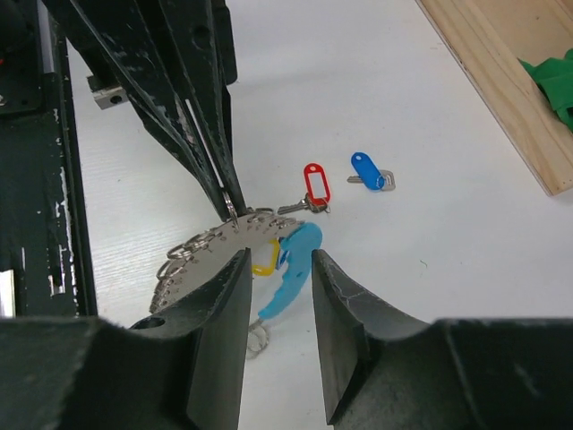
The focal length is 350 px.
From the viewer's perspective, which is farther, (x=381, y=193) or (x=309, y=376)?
(x=381, y=193)

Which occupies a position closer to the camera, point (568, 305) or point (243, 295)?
point (243, 295)

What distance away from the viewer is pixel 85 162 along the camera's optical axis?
34.1cm

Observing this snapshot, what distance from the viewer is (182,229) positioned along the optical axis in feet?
1.082

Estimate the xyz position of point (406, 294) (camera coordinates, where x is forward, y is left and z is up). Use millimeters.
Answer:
(337, -116, -75)

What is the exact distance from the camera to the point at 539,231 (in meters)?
0.382

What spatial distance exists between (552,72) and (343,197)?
0.275 metres

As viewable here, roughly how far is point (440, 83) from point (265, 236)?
1.208 ft

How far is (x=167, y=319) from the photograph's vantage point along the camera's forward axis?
0.249 ft

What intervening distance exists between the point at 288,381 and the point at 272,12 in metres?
0.425

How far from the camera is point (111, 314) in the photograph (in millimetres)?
297

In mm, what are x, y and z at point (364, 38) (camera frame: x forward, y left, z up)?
(446, -101, 228)

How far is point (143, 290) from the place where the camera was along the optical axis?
0.307 meters

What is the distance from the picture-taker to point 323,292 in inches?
4.00

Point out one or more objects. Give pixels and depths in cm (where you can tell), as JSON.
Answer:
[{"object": "red key", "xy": [313, 185], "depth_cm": 36.3}, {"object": "blue key", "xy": [366, 170], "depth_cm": 37.4}, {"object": "curved ring chain", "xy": [201, 240]}]

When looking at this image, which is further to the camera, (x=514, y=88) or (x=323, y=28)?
(x=323, y=28)

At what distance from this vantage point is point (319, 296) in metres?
0.116
